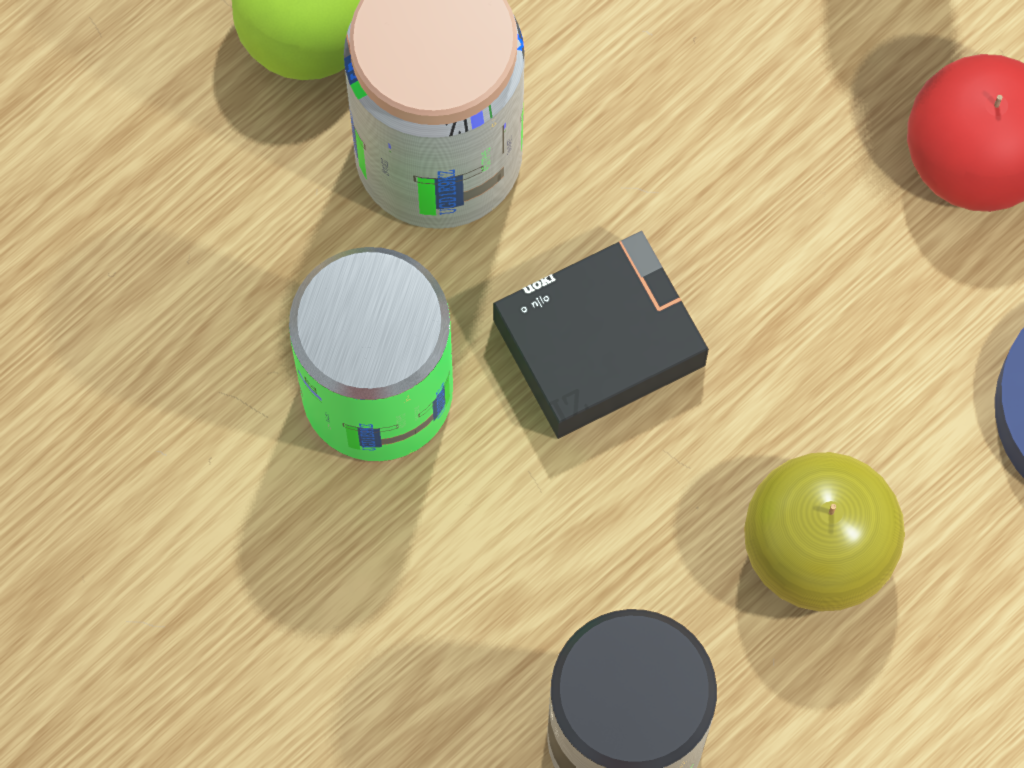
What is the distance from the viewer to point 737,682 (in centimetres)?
156.4

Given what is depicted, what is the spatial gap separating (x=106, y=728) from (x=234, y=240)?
253 millimetres

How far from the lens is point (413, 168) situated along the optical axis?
1552 millimetres

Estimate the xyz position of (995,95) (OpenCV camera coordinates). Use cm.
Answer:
(23.3, -13.9, 157.9)

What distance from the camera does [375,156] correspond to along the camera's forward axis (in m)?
1.565

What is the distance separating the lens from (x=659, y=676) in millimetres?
1452

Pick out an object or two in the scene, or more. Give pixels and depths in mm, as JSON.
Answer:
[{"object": "box", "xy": [600, 334], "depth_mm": 1587}, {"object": "jar", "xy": [436, 106], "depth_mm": 1494}]

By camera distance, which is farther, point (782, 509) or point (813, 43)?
point (813, 43)

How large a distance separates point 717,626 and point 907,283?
20.0cm

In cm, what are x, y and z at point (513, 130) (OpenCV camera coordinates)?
(0.1, -12.1, 156.2)

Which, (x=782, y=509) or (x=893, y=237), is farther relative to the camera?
(x=893, y=237)

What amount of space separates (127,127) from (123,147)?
0.036ft

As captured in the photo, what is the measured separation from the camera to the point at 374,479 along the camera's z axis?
62.73 inches

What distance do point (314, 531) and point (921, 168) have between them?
34.5 cm

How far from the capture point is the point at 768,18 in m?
1.668

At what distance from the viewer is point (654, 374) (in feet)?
5.186

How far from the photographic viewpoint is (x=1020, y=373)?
1586 mm
